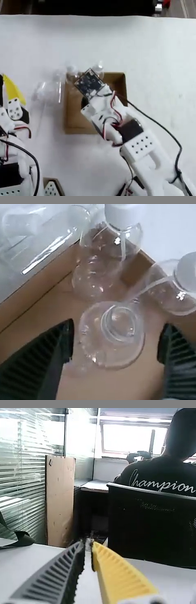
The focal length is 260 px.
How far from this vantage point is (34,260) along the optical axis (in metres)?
0.266

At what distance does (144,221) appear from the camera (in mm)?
310

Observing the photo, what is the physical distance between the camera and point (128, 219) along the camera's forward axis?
153 mm

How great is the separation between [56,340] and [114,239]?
85 mm

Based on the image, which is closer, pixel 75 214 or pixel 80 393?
pixel 80 393

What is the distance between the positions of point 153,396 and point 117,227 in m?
0.159

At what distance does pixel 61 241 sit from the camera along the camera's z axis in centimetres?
28.0

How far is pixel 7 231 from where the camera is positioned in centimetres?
27.1

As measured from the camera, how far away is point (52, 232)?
28.2 cm

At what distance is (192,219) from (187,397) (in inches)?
11.17

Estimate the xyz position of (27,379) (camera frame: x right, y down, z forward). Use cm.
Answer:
(-2.5, 2.7, 9.3)

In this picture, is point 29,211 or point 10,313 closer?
point 10,313

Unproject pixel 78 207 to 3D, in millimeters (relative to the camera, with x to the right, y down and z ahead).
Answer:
(-22, -109, 300)

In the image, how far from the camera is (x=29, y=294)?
22.4 cm

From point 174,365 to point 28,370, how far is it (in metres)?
0.055

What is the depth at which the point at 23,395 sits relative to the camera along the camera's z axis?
8.6 cm

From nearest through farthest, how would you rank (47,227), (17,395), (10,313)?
1. (17,395)
2. (10,313)
3. (47,227)

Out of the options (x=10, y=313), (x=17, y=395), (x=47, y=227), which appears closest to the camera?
(x=17, y=395)

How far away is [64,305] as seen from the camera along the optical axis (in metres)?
0.255

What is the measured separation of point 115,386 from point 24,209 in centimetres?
20.7

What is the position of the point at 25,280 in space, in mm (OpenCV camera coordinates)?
(-71, -21, 256)

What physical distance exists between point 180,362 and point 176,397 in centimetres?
1.9
